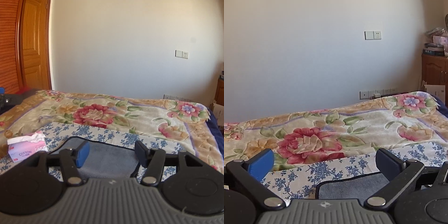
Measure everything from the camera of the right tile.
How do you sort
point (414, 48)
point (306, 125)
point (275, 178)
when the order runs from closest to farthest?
1. point (275, 178)
2. point (306, 125)
3. point (414, 48)

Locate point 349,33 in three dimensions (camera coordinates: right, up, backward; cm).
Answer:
(12.9, 73.8, -152.4)

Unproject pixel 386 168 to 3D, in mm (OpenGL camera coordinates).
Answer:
(38, -42, -122)

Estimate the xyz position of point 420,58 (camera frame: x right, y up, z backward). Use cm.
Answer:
(95.0, 58.6, -171.8)

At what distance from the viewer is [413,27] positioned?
158.0cm

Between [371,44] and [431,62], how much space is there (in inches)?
26.18

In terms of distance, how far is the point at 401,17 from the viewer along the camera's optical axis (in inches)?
60.21

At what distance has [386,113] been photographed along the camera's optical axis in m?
0.88

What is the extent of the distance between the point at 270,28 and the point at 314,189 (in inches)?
57.22

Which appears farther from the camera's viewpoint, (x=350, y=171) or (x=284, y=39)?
(x=284, y=39)

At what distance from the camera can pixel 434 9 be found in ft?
4.98

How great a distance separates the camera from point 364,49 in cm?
160.3

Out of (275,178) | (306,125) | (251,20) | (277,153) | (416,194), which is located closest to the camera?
(416,194)

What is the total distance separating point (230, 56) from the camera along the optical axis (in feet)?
4.58

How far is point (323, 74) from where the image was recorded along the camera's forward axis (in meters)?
1.64

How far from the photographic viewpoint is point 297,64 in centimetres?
155.5

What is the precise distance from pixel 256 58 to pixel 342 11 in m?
0.92

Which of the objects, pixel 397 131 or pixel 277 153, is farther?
pixel 397 131

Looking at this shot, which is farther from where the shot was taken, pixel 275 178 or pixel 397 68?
pixel 397 68

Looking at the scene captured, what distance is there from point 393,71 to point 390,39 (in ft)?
1.11

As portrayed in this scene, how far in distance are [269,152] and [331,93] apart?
1.60m

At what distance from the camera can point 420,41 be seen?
164.6 centimetres

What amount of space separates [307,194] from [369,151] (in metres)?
0.27
